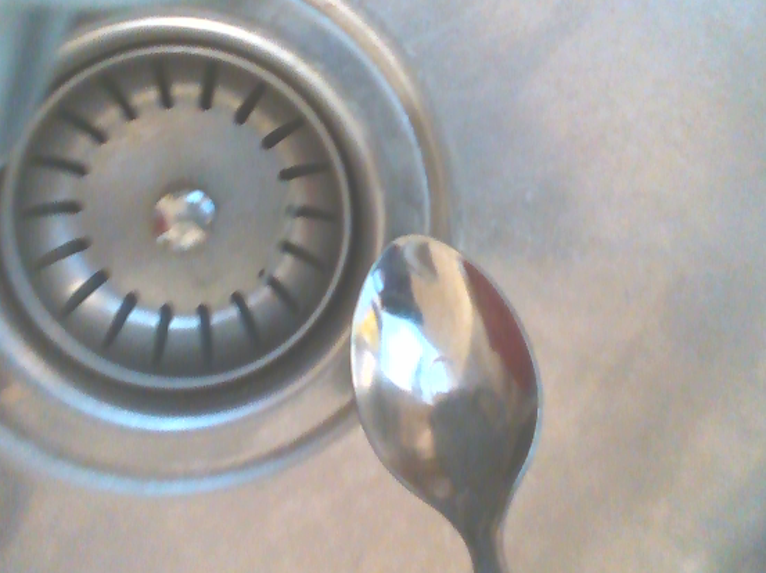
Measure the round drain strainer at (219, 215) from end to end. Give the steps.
True size ≈ 7.6 cm
Edges: (2, 215), (349, 215)
Apparent size = 349 - 2 = 347 px
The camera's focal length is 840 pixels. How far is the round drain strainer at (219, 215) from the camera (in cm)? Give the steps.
Depth = focal length × true size / apparent size = 840 × 7.6 / 347 = 18.4 cm
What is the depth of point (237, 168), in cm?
19.6
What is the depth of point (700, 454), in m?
0.206
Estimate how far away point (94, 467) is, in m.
0.195
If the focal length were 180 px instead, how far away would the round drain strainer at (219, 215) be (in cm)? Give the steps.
Depth = focal length × true size / apparent size = 180 × 7.6 / 347 = 3.9 cm
